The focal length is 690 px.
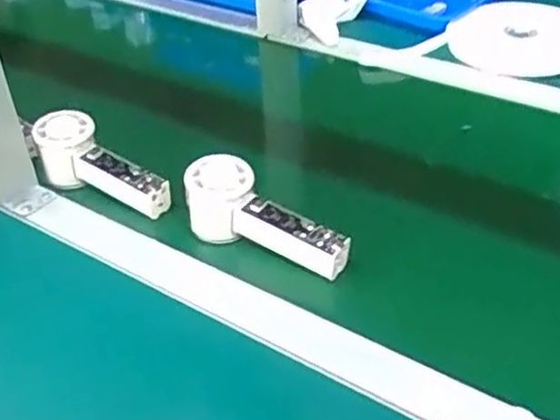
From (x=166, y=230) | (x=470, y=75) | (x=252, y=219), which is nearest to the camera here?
(x=252, y=219)

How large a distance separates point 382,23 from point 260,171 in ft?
0.92

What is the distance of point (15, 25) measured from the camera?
1465 millimetres

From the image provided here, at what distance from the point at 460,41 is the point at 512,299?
1.163 feet

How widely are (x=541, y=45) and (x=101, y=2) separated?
0.74 m

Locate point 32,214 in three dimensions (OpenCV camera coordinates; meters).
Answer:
(-0.234, 0.004, 0.652)

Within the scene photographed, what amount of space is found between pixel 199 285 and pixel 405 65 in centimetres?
46.2

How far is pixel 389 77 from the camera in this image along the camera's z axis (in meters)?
0.91

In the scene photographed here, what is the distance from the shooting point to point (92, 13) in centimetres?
124.0

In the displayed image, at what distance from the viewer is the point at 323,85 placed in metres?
0.99

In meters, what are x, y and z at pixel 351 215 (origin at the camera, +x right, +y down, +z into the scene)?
(0.106, 0.007, 1.015)

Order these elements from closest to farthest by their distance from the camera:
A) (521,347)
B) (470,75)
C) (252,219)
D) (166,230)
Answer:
(252,219) → (166,230) → (470,75) → (521,347)

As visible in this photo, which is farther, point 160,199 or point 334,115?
point 334,115

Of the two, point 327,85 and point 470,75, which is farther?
point 327,85

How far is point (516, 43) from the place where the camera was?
0.89 meters

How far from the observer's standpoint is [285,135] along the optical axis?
0.95m

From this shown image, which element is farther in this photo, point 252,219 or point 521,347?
point 521,347

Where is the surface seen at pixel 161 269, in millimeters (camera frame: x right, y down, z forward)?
(-102, 51, 593)

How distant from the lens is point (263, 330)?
55.0 cm

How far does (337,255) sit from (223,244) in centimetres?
11.4

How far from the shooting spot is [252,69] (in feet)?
3.52

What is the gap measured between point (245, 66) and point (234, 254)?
52.2cm

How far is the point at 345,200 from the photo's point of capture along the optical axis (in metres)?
1.00
